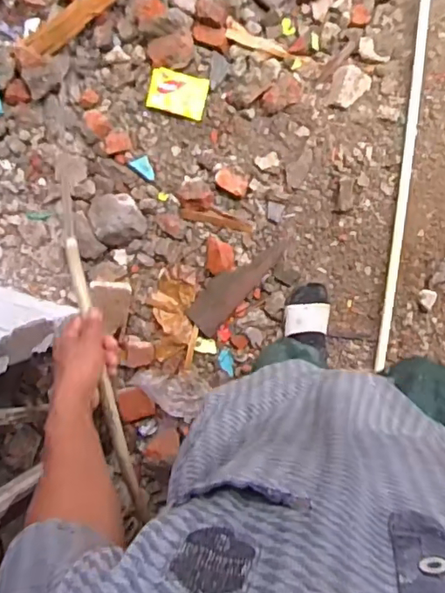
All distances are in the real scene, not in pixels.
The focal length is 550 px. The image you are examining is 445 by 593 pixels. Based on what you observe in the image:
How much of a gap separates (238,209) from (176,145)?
0.223 meters

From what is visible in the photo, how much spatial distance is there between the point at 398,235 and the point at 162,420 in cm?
72.2

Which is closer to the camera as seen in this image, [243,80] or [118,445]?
[118,445]

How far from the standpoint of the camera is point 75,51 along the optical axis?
138.4 centimetres

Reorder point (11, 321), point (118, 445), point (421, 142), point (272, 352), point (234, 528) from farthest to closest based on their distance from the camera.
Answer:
point (421, 142), point (11, 321), point (272, 352), point (118, 445), point (234, 528)

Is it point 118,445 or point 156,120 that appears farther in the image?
point 156,120

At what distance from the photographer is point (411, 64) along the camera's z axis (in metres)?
1.271

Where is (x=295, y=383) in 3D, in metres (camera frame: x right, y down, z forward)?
(0.085, 0.102, 0.647)

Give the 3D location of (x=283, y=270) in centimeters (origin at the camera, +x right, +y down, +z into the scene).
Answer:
(14.7, -6.3, 133.3)

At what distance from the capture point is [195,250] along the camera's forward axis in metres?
1.355

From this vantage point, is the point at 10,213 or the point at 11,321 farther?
the point at 10,213

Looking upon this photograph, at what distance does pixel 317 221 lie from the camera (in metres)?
1.319

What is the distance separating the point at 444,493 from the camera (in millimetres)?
342

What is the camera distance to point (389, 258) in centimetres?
129.5

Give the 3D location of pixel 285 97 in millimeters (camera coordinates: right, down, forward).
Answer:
(151, -476, 1305)

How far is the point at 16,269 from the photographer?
1.367 meters

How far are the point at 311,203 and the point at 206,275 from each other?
1.011ft

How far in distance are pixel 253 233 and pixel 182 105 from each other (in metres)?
0.355

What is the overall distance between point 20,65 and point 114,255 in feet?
1.739

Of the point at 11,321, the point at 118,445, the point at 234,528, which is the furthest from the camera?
the point at 11,321

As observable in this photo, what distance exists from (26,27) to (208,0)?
18.27 inches

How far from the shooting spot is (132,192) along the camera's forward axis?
1.364m

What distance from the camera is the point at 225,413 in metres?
0.575
